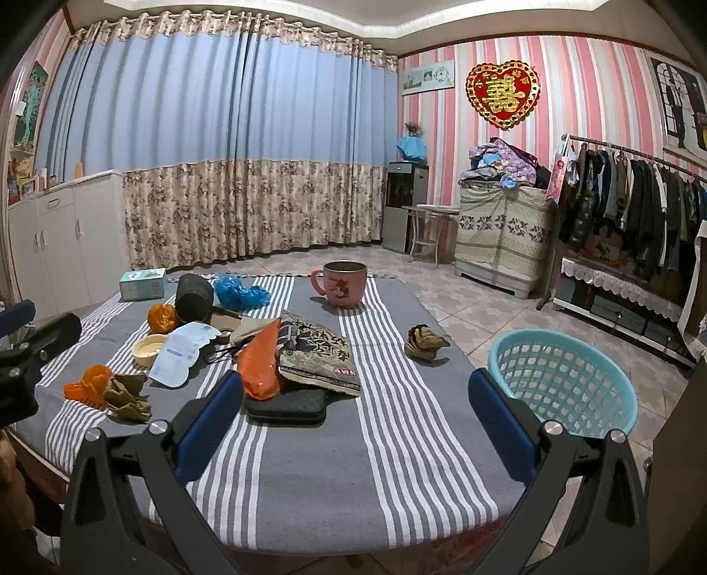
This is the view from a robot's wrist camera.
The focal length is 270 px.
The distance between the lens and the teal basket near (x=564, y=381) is 0.35 m.
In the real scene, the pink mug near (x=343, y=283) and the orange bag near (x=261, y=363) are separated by 0.23 m, point to point.
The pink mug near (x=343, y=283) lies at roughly 0.46 m from the camera.
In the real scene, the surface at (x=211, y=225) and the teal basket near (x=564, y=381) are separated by 2.58 m, point to point.
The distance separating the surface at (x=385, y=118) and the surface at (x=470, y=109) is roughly 1.07 m.
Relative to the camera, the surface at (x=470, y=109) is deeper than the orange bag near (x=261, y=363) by 1.94 m.
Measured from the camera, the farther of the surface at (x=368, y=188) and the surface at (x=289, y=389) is the surface at (x=368, y=188).
